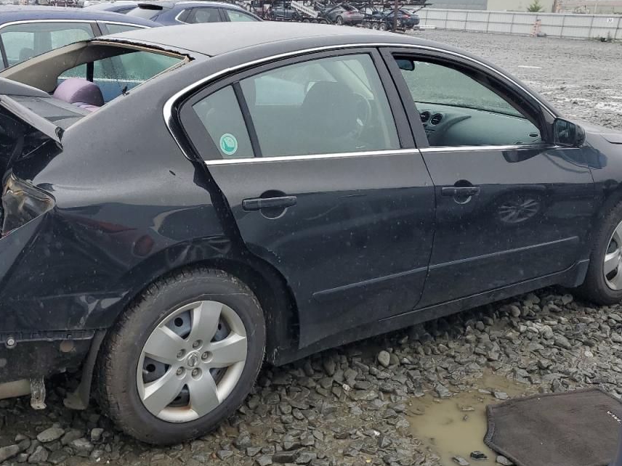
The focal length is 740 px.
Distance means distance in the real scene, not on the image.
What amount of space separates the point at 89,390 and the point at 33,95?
1154mm

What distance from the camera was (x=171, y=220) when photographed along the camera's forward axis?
273 cm

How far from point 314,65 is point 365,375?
1.51 meters

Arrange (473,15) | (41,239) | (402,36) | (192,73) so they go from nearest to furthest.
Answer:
1. (41,239)
2. (192,73)
3. (402,36)
4. (473,15)

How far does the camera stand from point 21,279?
2.48m

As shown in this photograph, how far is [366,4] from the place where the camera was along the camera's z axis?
41.4 m

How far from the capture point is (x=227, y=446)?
3061mm

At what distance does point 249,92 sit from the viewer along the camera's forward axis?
3.05 metres

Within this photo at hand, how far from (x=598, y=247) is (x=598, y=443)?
1470 mm

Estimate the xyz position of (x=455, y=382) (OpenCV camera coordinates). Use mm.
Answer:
(711, 740, 3747)

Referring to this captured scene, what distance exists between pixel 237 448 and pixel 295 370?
69cm

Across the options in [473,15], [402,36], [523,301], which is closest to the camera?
[402,36]

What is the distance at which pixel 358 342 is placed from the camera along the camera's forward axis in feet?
13.2

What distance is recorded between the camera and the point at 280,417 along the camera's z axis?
3.30 m

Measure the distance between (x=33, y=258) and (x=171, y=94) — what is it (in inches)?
33.0

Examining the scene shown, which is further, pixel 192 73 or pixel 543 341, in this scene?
pixel 543 341

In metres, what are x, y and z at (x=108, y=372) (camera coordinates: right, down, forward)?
(-0.75, 0.52, 2.70)

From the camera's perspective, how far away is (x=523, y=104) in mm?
4046

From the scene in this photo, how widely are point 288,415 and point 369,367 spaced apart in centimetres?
62

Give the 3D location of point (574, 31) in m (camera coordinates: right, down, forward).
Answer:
(15.83, -12.16, 46.52)

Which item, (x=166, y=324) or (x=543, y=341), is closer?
(x=166, y=324)

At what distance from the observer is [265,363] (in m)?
3.63
